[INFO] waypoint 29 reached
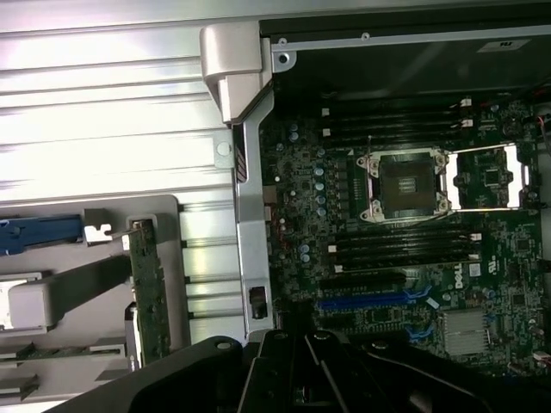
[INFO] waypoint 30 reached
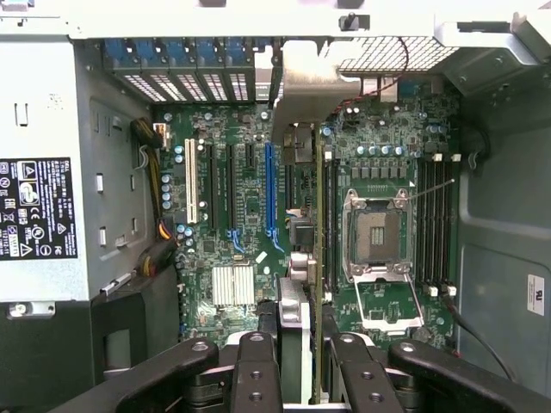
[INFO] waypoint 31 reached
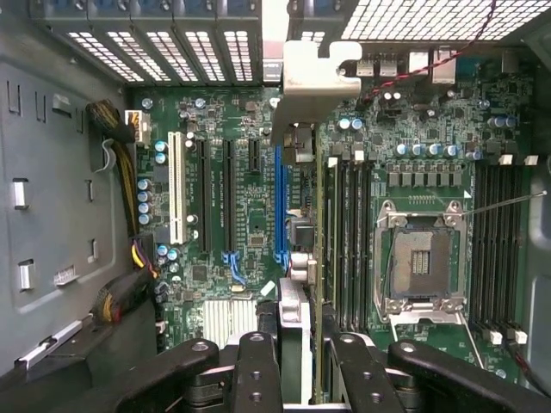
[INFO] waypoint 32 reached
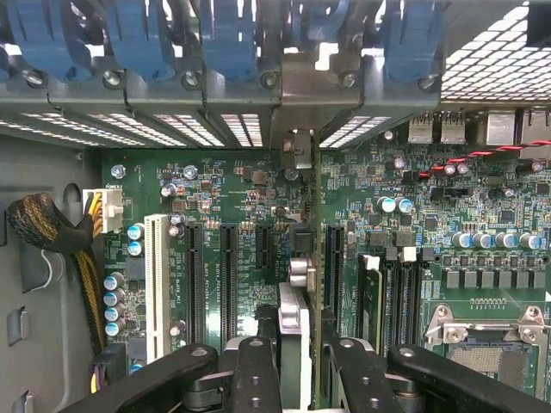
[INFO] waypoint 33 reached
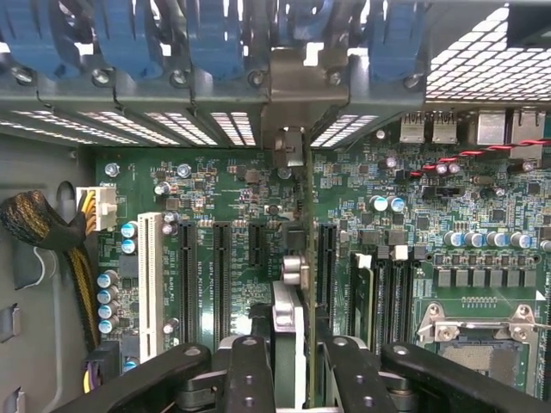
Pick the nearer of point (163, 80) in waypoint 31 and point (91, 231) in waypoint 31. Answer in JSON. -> {"estimate": "point (91, 231) in waypoint 31"}
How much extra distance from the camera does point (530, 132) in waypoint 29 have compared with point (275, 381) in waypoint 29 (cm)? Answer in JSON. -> {"estimate_cm": 27.5}
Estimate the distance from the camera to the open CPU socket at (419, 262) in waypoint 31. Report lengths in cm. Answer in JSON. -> {"estimate_cm": 27.9}
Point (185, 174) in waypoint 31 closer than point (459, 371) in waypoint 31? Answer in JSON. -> {"estimate": false}
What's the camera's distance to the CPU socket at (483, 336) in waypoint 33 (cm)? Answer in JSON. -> {"estimate_cm": 20.5}
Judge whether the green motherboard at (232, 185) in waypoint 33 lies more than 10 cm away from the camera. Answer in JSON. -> {"estimate": true}
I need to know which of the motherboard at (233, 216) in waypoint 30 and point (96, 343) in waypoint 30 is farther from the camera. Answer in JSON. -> {"estimate": "motherboard at (233, 216) in waypoint 30"}
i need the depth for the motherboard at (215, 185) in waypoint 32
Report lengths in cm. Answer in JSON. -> {"estimate_cm": 19.8}
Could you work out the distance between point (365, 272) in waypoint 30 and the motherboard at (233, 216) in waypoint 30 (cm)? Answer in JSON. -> {"estimate_cm": 15.4}
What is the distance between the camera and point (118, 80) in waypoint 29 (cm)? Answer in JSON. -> {"estimate_cm": 36.7}
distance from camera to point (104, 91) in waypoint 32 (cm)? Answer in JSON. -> {"estimate_cm": 8.7}
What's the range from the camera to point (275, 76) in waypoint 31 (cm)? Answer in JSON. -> {"estimate_cm": 24.7}
